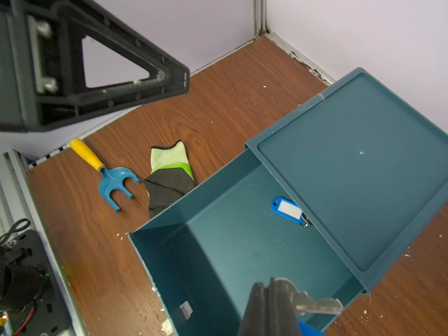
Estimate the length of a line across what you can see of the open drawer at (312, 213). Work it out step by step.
Actual size: about 40.4 cm
Edge pixels: (167, 312), (438, 128)
Size in the image = sqrt((438 - 167)^2 + (312 - 128)^2) = 328 px
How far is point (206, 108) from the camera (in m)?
0.605
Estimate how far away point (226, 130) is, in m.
0.571
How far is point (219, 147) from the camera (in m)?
0.547
